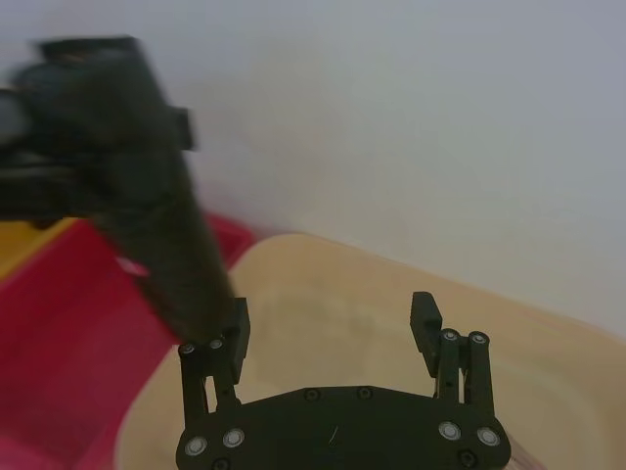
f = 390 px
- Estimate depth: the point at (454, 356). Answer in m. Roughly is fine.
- Close to 0.14 m.
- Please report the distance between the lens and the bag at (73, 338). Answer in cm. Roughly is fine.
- Roughly 37 cm.
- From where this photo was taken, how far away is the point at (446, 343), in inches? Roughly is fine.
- It's roughly 6 in from the lens.
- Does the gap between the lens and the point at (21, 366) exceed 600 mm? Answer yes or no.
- no
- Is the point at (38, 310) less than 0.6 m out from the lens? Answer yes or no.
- yes
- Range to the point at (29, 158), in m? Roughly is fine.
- Somewhere near 0.13 m.
